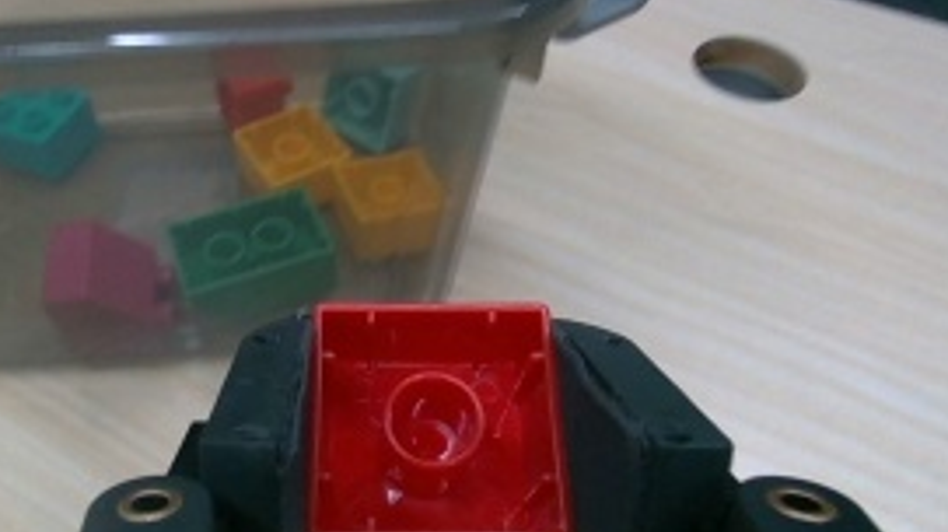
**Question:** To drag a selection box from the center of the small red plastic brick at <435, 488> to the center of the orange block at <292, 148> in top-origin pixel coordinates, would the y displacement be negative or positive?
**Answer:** Negative.

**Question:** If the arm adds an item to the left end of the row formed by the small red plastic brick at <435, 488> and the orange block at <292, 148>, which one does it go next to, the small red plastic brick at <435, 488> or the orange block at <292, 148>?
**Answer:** The orange block.

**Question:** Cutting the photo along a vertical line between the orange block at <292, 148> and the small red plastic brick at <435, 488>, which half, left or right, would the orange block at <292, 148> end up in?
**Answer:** Left.

